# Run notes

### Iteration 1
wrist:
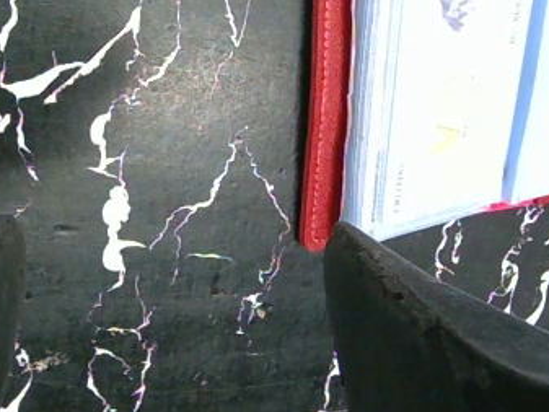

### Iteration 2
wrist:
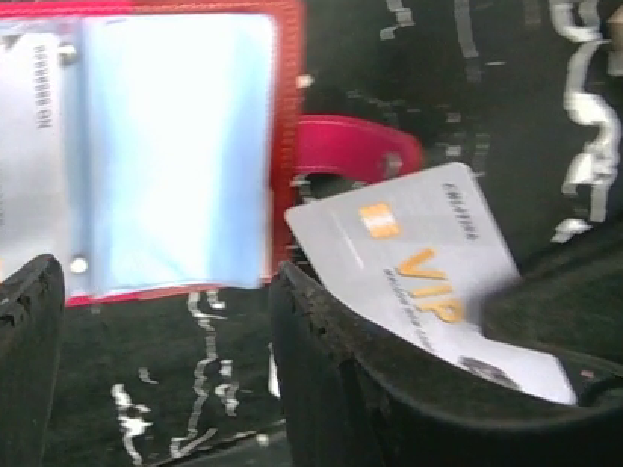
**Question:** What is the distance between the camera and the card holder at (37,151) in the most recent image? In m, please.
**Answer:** 0.186

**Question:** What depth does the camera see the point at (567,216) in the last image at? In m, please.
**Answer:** 0.315

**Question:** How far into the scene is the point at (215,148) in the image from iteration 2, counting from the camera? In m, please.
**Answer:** 0.216

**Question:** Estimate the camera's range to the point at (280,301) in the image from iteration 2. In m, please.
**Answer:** 0.136

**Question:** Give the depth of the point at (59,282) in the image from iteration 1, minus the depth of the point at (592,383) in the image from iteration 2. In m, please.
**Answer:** -0.136

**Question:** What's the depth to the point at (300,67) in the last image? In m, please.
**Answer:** 0.229

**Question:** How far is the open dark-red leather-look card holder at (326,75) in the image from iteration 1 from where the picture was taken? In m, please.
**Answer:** 0.217

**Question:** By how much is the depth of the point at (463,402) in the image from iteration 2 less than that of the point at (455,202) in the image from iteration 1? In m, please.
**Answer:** 0.179

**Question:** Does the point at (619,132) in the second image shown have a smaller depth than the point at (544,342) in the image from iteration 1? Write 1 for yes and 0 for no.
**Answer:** 0

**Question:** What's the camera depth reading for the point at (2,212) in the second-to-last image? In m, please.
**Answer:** 0.195

